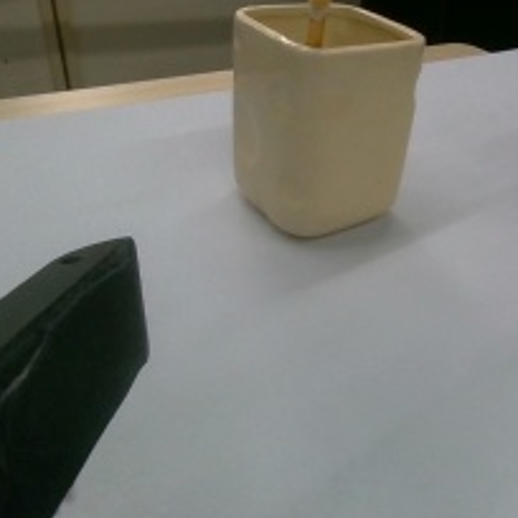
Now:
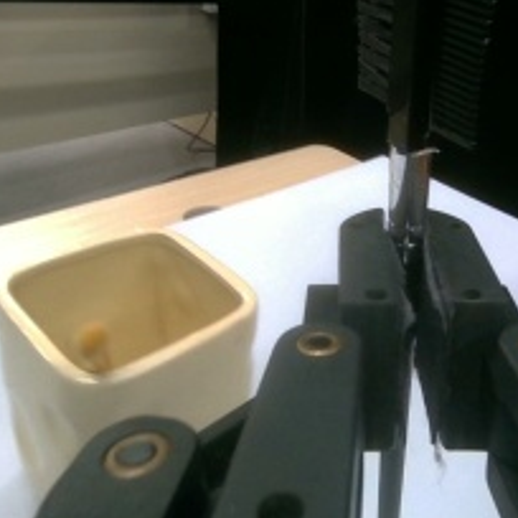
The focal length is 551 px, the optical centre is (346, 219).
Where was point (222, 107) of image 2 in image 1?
hidden
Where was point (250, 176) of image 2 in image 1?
hidden
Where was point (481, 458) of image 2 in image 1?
out of view
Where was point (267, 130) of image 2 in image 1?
hidden
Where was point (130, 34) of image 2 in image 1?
out of view
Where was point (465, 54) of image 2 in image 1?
moved
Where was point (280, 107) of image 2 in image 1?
hidden
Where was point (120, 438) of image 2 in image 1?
on the gripper
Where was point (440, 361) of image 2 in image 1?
on the gripper
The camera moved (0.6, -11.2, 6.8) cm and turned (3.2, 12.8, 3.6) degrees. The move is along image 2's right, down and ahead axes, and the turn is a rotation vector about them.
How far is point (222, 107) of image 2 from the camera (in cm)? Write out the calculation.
In image 1: hidden, so can't triangulate
Depth ≈ 144.3 cm
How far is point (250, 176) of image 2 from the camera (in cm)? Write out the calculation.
In image 1: hidden, so can't triangulate
Depth ≈ 62.0 cm
